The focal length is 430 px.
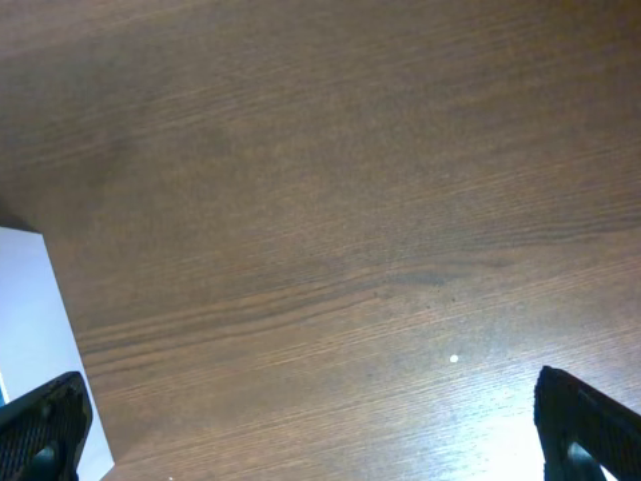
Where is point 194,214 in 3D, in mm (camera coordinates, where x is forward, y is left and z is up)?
(339, 100, 21)

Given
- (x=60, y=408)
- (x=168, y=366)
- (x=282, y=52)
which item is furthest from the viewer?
(x=282, y=52)

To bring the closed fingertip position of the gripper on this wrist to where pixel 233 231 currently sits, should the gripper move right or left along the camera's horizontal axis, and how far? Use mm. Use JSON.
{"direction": "left", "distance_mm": 64}

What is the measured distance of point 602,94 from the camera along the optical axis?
36.4 cm

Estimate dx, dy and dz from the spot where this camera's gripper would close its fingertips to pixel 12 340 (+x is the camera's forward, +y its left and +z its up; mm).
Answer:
(160, 184, -27)

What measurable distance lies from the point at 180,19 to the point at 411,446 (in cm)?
38.9

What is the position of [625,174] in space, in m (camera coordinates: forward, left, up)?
(0.359, -0.245, 0.053)

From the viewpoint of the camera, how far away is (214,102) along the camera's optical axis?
0.348 m

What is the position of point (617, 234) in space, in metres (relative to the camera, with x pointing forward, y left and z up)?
(0.354, -0.235, 0.005)

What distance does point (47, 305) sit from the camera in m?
0.306

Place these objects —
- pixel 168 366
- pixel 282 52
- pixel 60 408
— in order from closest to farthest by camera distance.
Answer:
1. pixel 60 408
2. pixel 168 366
3. pixel 282 52

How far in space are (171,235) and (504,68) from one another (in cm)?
30.3

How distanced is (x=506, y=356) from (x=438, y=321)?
58 mm

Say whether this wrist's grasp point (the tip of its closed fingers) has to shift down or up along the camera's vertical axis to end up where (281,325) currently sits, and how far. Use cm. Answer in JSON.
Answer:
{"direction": "down", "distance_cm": 3.1}

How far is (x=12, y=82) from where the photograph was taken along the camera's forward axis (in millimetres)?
341

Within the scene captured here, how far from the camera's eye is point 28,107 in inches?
13.39

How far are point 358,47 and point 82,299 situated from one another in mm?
301

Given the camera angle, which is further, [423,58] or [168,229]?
[423,58]

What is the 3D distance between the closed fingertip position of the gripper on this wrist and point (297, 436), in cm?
26.0

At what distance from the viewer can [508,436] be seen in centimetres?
33.6

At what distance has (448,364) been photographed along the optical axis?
33.8 cm

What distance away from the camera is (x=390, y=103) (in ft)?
1.165

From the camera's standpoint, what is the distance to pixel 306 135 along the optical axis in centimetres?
34.9

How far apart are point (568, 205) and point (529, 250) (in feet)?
0.161

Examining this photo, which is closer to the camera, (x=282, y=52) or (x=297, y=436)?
(x=297, y=436)

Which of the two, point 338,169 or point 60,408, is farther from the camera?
point 338,169

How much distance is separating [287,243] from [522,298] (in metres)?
0.188
